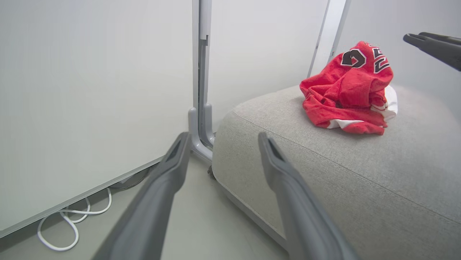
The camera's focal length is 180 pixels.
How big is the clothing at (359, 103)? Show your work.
True size ≈ 19.1 cm
Opposite edges: (329, 62), (382, 134)
Size in pixels = √((382 - 329)² + (134 - 62)²) = 89 px
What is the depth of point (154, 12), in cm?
47.5
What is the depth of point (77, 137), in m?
0.447
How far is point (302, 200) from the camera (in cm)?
6.2
